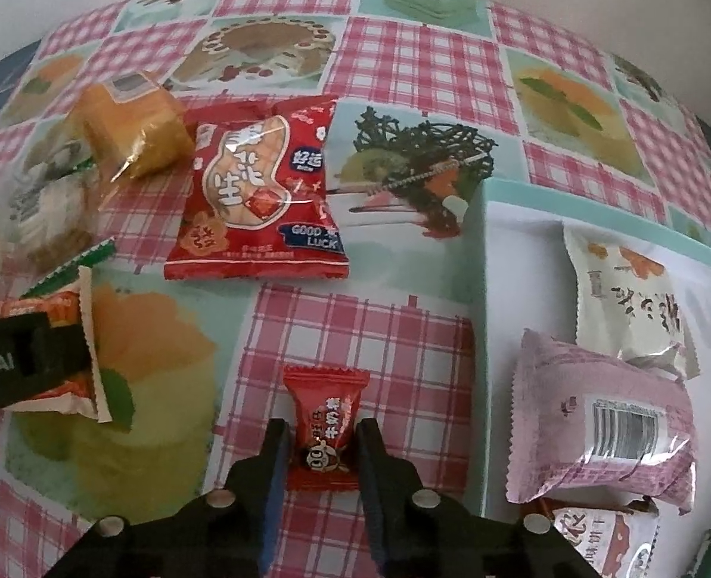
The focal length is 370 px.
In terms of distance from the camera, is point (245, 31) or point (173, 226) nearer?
point (173, 226)

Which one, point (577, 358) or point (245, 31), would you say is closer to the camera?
point (577, 358)

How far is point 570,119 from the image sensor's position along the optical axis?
21.2cm

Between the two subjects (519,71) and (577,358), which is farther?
(519,71)

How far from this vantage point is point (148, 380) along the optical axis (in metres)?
0.125

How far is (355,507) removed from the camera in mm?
112

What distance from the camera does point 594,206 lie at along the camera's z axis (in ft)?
0.462

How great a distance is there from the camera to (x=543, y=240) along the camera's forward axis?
0.157 m

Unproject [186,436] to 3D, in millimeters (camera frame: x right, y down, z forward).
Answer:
(-62, 54, 118)

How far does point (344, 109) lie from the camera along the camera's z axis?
0.628ft

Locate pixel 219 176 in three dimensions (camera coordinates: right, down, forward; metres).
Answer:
(-0.047, -0.041, 0.119)

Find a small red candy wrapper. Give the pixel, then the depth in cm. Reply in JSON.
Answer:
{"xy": [327, 426], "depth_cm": 11.0}

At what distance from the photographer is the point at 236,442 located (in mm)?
119

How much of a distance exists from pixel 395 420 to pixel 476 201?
3.55 inches

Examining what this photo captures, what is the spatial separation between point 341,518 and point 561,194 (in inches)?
6.16

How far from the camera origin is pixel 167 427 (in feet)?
0.388

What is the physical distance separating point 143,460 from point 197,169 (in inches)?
4.37

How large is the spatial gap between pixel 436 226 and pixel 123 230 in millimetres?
150
